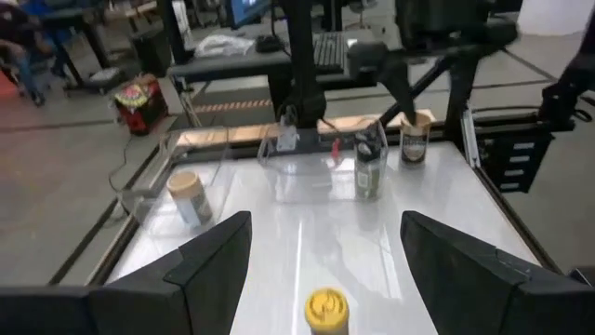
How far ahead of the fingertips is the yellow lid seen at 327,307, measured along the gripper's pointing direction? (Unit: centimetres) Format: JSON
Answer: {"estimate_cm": 16.4}
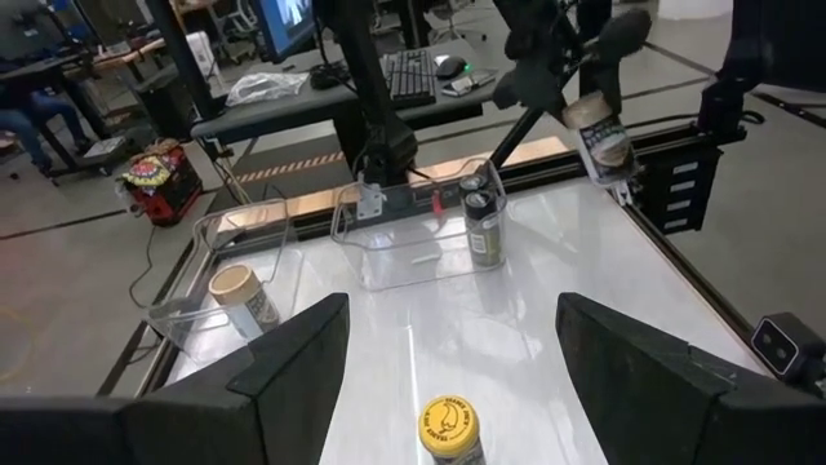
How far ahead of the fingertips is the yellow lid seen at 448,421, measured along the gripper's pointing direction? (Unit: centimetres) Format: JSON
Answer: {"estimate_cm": 17.1}
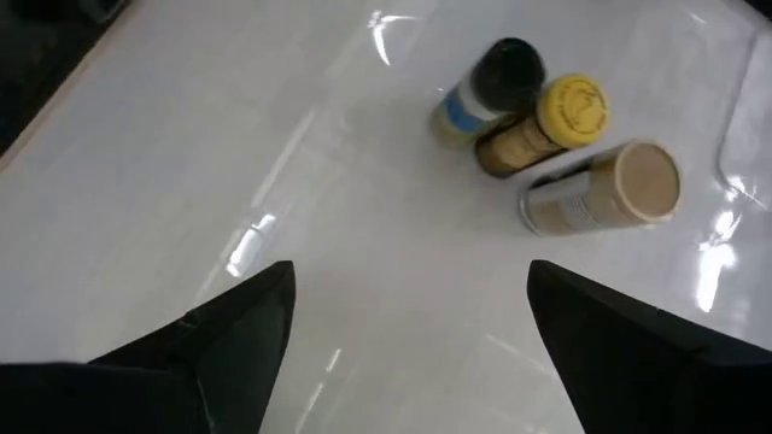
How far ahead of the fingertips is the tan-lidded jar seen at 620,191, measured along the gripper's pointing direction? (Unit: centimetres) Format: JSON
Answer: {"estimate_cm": 14.7}
